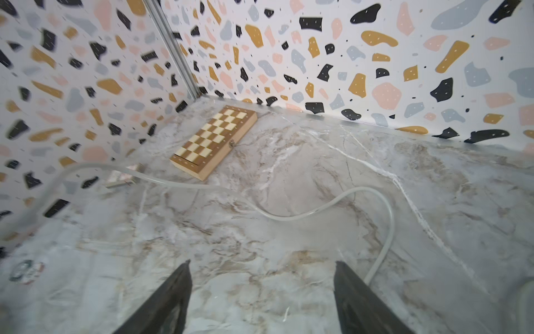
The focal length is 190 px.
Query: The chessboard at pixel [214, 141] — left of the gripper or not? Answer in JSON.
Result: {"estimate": true}
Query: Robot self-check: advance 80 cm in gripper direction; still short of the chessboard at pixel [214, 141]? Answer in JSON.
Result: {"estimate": false}
